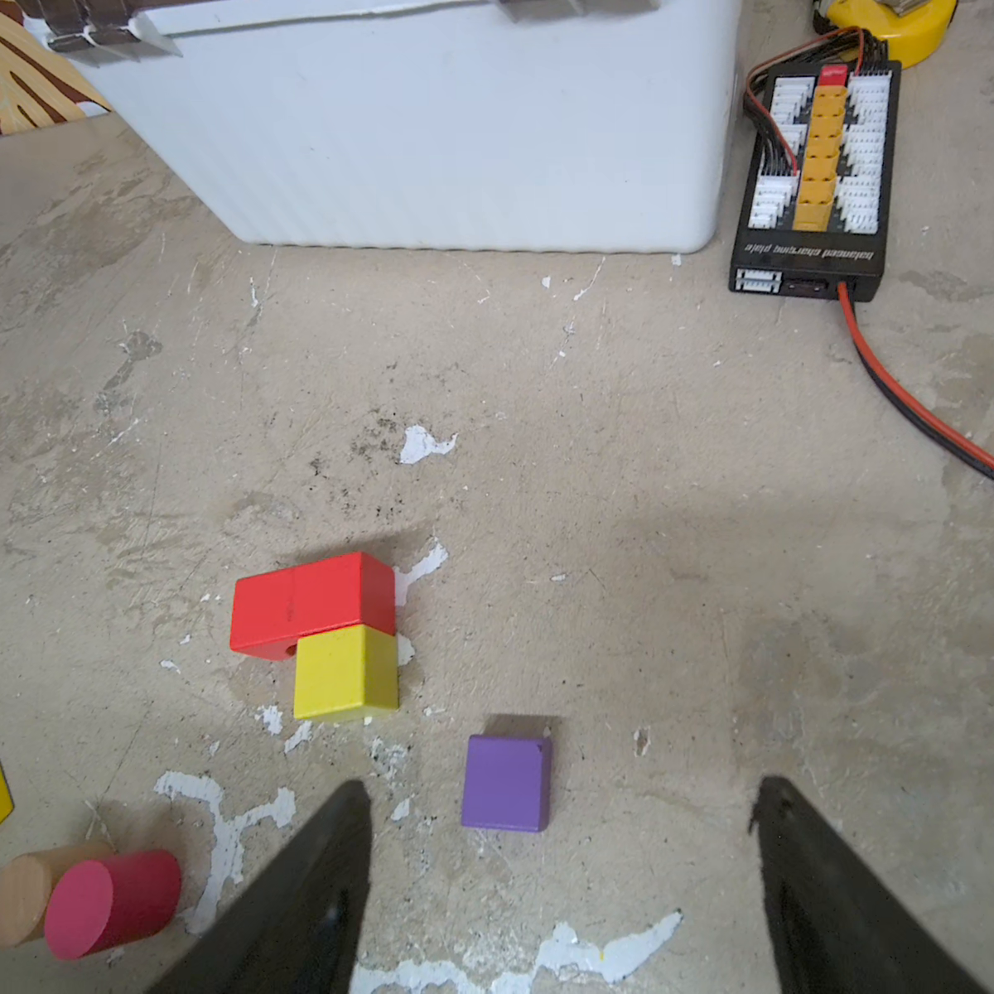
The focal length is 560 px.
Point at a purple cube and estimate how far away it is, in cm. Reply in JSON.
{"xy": [504, 784], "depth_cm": 20.7}
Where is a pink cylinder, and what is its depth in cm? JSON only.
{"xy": [117, 895], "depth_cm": 20.7}
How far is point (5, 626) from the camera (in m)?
0.302
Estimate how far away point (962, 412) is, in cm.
23.8
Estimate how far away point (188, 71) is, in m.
0.253
